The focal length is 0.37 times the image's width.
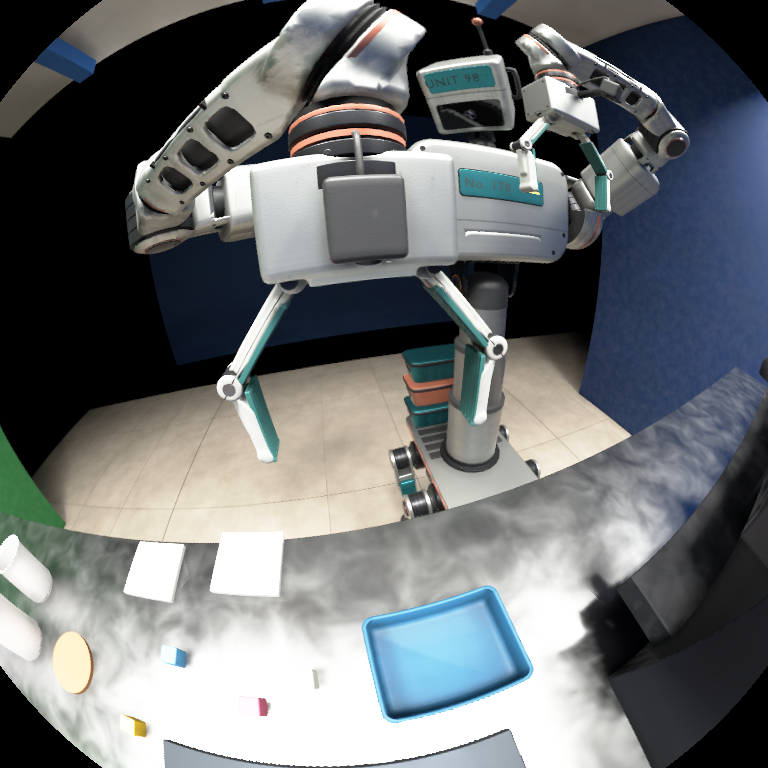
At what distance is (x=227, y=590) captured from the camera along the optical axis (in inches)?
8.55

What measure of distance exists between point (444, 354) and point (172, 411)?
2728 mm

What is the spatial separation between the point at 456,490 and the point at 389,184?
2.583 ft

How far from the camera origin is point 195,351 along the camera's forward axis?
11.327 ft

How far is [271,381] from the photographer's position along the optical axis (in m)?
2.723

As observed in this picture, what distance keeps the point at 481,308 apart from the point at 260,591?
25.57 inches

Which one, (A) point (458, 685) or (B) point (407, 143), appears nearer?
(A) point (458, 685)

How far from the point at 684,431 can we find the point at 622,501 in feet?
0.983

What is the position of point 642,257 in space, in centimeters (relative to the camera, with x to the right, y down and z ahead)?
(167.4, -81.9, 119.0)

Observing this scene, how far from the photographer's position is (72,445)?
5.808 ft

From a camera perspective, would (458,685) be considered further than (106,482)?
No

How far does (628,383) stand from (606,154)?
179.9 cm

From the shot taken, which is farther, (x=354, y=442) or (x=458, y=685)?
(x=354, y=442)

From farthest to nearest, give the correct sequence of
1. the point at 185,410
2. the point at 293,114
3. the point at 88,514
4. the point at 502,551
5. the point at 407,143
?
the point at 407,143
the point at 185,410
the point at 88,514
the point at 502,551
the point at 293,114

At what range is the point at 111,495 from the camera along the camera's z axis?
1.305m

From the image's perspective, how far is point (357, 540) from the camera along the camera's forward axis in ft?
0.955

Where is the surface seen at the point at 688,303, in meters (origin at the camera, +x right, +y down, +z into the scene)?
(1.768, -0.467, 0.938)

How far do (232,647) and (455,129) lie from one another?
2.919ft

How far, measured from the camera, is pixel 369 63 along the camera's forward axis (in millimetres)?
73

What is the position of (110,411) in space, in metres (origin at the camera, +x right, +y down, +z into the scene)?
(-3.380, 0.340, 2.392)

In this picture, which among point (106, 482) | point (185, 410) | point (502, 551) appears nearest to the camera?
point (502, 551)

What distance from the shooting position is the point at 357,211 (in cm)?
9.4

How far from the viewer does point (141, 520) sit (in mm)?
1179
